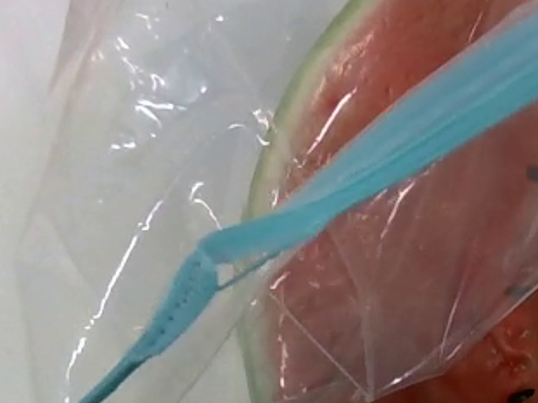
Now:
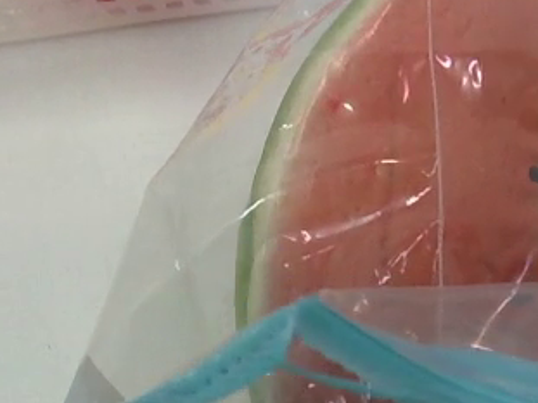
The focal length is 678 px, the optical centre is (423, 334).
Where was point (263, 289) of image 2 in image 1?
moved
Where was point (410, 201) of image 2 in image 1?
moved
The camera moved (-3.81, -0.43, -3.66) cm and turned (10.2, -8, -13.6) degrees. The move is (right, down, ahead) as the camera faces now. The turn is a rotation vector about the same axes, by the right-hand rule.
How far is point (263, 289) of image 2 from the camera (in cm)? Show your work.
Same point in image 1: it moved, so can't triangulate
Depth: about 10.5 cm
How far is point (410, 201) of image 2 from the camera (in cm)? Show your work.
Same point in image 1: it moved, so can't triangulate
Depth: about 10.9 cm
